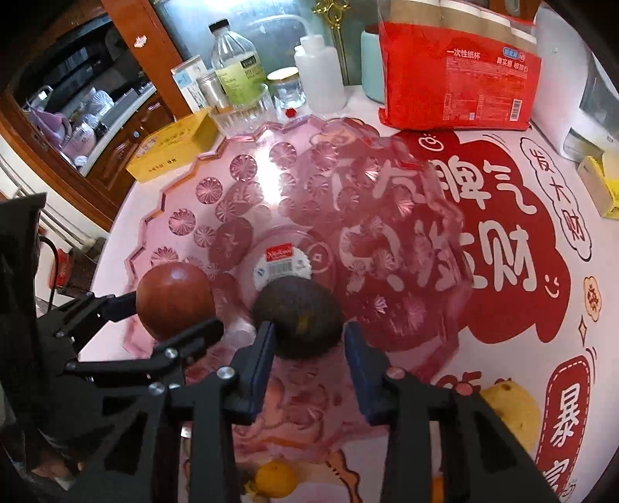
How far back from the lens is point [303, 211]? Tell me briefly. Depth: 22.3 cm.
How far off is the red-brown apple at [176, 297] from the dark avocado at [298, 317]? Answer in a sentence. I get 8.2 cm.
depth from camera for the dark avocado at [298, 317]
Tell me briefly. 14.8 cm or so.
Distance between the barcode sticker at [282, 263] and point [349, 125] please
Tell me briefly. About 14.0 cm apart.
